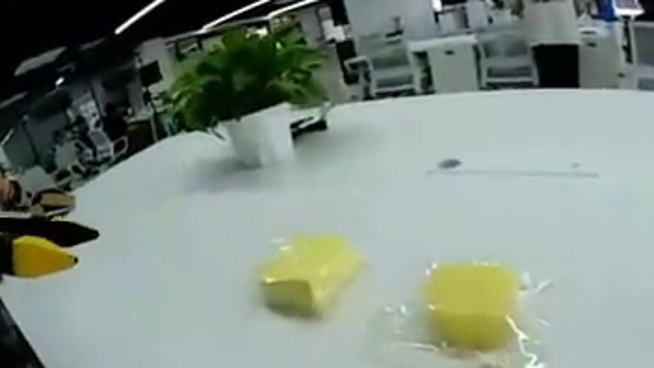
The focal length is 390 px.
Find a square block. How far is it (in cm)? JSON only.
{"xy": [311, 272], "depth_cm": 37.8}
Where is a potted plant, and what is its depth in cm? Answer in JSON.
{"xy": [253, 88], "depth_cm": 78.3}
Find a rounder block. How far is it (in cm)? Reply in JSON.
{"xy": [474, 303], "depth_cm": 28.6}
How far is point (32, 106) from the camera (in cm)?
441.3
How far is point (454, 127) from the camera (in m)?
0.807
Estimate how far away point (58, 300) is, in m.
0.561
